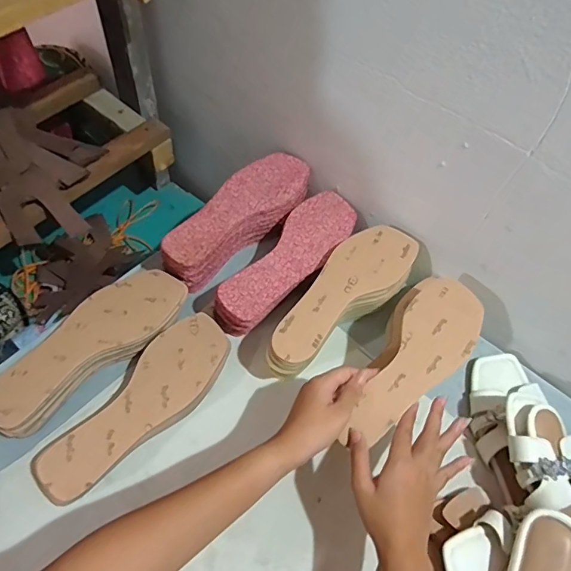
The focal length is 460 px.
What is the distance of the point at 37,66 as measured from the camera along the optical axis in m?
0.80

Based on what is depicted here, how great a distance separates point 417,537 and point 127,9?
0.73 m

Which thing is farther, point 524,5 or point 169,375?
point 169,375

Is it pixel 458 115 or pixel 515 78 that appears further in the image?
pixel 458 115

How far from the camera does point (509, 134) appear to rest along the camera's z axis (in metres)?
0.44

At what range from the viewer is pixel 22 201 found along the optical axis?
0.61m

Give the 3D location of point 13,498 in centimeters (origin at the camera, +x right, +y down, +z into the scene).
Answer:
(-28.8, 22.6, 48.4)

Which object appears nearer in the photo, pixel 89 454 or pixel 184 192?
pixel 89 454

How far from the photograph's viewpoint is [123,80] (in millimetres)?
728

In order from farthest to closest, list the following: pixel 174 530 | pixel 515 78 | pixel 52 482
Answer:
1. pixel 52 482
2. pixel 515 78
3. pixel 174 530

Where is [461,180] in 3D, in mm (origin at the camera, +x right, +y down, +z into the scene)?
(197, -118, 513)

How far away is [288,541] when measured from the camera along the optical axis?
486 mm

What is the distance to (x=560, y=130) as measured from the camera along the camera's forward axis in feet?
1.34

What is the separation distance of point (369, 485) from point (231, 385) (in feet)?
0.72

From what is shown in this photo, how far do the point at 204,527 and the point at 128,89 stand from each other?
65.6 cm

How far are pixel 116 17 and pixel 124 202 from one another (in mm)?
344

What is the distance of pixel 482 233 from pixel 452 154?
10.5cm

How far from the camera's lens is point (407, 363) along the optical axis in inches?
19.38

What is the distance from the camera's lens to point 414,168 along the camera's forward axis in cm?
54.8

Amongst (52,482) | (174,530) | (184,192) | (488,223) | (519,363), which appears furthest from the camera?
(184,192)

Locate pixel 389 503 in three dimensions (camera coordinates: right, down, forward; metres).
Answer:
(0.093, 0.195, 0.408)

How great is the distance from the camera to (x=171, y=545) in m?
0.35

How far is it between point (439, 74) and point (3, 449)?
610 millimetres
